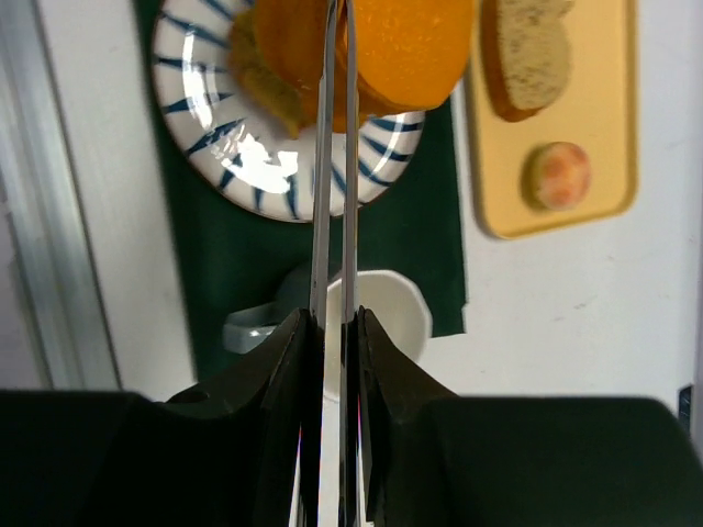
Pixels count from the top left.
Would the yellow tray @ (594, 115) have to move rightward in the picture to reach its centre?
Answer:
no
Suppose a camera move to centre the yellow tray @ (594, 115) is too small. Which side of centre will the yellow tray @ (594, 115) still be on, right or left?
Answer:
right
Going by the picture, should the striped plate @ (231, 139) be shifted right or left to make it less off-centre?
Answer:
right
